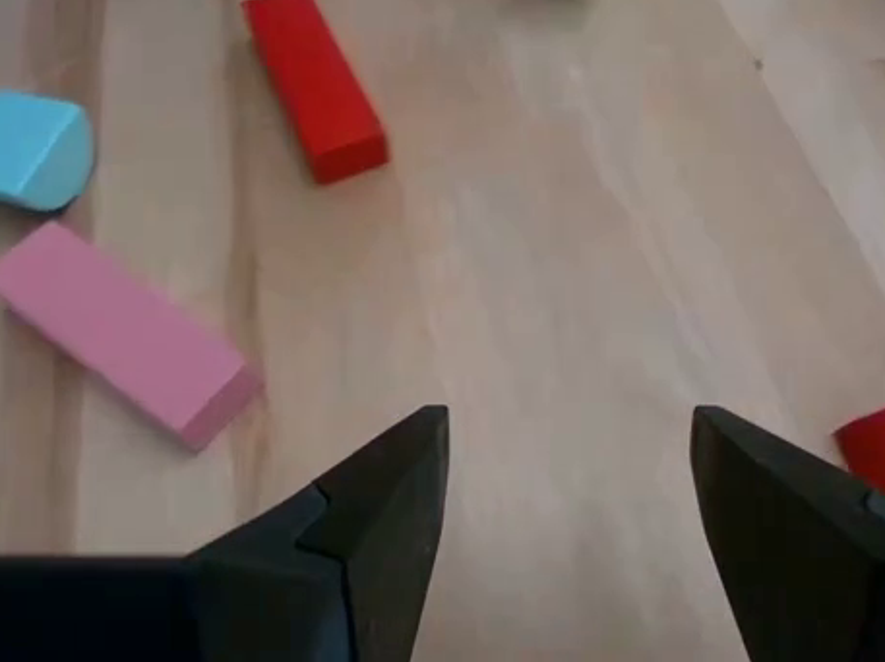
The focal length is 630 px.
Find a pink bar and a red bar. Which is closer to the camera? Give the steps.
Pink bar: at (119, 333), depth ≈ 15.6 cm
Red bar: at (316, 82), depth ≈ 19.9 cm
Depths: 15.6 < 19.9
Answer: pink bar
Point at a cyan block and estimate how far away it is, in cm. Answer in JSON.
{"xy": [6, 144], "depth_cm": 17.6}
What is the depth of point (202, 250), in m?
0.185
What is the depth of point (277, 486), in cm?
15.6
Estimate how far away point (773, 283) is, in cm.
19.3
